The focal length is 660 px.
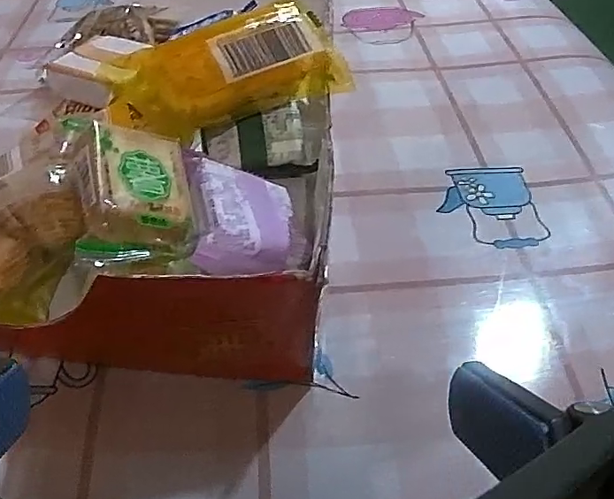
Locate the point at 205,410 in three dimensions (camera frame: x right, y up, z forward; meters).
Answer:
(-0.036, -0.058, 0.229)

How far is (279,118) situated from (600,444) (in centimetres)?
23.8

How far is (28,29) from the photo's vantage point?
1.533 feet

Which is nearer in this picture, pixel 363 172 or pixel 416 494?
pixel 416 494

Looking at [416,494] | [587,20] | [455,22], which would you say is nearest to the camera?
[416,494]

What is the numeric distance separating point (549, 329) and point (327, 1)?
0.288 meters

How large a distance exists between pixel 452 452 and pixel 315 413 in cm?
5.1

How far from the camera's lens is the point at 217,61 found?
0.274m

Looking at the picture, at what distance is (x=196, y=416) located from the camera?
22.7 cm

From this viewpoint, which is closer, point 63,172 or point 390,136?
point 63,172

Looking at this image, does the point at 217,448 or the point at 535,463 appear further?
the point at 217,448

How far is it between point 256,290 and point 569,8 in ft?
3.172

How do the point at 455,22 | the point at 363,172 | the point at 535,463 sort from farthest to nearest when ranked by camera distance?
1. the point at 455,22
2. the point at 363,172
3. the point at 535,463

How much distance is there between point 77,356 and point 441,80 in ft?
0.938

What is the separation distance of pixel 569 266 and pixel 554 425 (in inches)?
8.23

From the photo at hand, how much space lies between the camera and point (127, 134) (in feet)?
0.746

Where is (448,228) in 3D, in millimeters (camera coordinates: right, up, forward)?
(67, 9, 303)

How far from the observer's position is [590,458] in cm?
7.7

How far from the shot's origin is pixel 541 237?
29.8 cm

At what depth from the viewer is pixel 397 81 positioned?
0.402 metres

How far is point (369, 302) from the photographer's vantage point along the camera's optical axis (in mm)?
268

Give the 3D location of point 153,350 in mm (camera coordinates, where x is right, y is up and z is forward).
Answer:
(-55, -37, 228)

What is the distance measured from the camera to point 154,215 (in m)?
0.219
